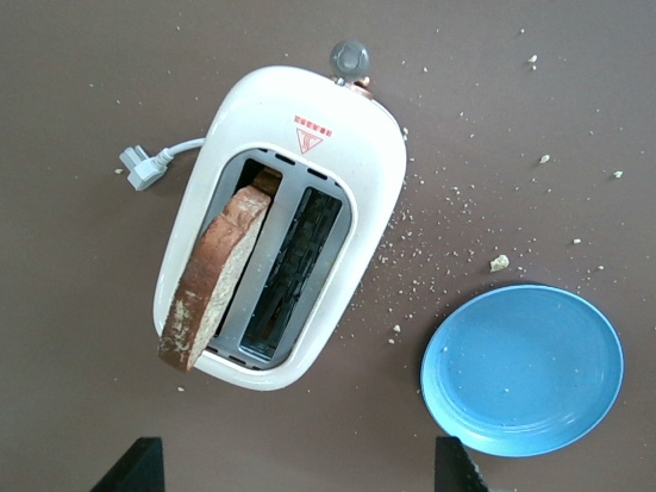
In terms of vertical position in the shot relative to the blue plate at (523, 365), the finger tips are further down.
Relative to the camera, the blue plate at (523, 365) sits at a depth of 48.0 centimeters.
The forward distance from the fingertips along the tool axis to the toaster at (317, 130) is 12.2 centimeters.
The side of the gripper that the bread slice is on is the left.
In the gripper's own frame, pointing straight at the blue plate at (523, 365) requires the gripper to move down.
